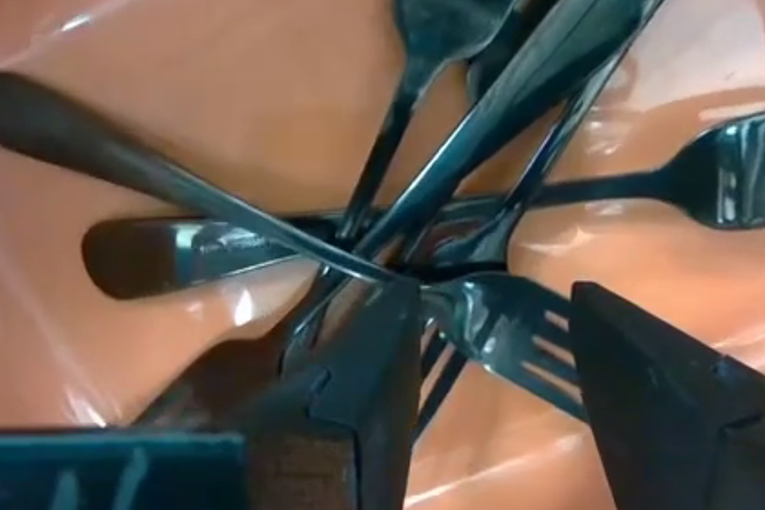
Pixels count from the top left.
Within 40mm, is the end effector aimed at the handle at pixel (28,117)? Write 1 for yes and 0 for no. 0
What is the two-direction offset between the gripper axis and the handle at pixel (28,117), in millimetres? left: 106; up: 28
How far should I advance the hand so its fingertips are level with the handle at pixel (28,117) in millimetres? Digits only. 36
